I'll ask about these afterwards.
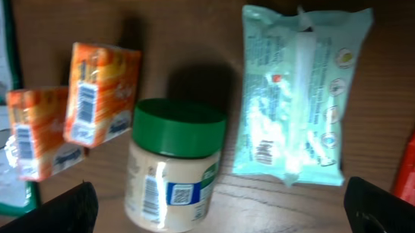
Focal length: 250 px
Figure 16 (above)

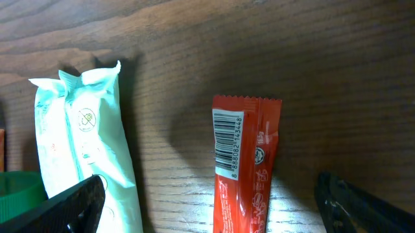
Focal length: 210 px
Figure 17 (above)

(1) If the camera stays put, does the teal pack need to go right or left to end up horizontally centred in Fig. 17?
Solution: Right.
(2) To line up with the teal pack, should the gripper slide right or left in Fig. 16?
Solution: Right.
